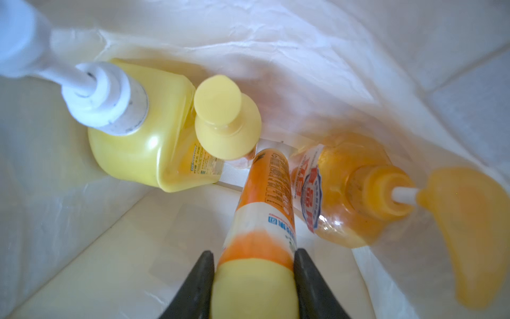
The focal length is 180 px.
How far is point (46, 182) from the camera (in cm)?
11.2
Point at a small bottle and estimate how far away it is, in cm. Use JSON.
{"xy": [229, 121], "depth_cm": 9.7}
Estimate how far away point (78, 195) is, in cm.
13.2
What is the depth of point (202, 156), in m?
0.188
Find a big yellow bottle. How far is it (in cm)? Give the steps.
Pixel: (158, 156)
Edge pixels: (146, 184), (175, 74)
Span in pixels = √((175 − 146)² + (184 − 74)²) = 114 px
True span ≈ 7.8 cm
Depth = focal length × true span ÷ span in pixels = 180 × 7.8 ÷ 114 = 12.3 cm
